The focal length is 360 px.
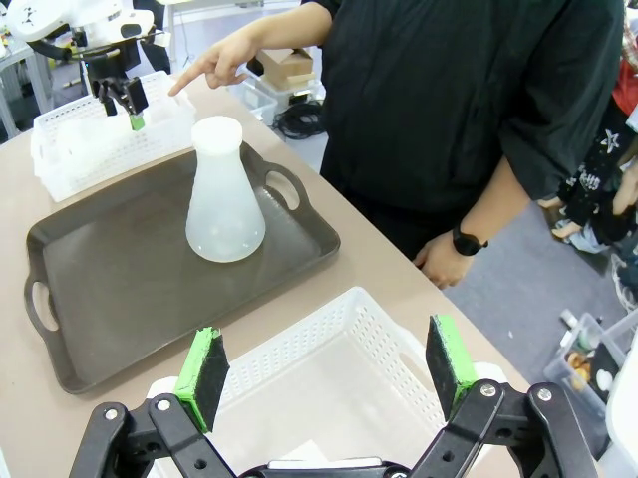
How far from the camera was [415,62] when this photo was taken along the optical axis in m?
0.431

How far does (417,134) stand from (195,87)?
0.528 m

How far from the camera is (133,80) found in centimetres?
45.6

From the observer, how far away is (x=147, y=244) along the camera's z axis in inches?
17.97

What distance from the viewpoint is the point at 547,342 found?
1.326 meters

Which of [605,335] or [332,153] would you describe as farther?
[605,335]

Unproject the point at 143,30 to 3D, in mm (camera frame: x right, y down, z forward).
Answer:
(-261, -320, 422)

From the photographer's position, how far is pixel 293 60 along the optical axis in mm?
2098

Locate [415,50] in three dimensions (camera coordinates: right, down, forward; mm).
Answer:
(126, -261, 421)

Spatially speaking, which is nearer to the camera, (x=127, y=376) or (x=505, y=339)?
(x=127, y=376)

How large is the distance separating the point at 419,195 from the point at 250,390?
39.3 cm

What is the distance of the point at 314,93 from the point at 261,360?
7.521ft

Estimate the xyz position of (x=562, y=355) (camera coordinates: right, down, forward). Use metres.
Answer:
(0.956, 0.426, 1.162)

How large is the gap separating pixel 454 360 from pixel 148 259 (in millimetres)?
432

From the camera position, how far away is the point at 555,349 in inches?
51.42

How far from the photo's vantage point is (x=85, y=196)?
50.0cm

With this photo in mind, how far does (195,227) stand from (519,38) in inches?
18.32

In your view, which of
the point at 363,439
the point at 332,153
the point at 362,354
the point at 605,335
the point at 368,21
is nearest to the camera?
the point at 363,439

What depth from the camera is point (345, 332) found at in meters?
0.416

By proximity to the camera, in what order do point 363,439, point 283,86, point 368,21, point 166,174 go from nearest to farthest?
1. point 363,439
2. point 368,21
3. point 166,174
4. point 283,86

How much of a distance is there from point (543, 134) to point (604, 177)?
153.1 centimetres

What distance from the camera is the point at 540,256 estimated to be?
1.624 m

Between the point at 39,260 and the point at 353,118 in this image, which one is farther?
the point at 353,118
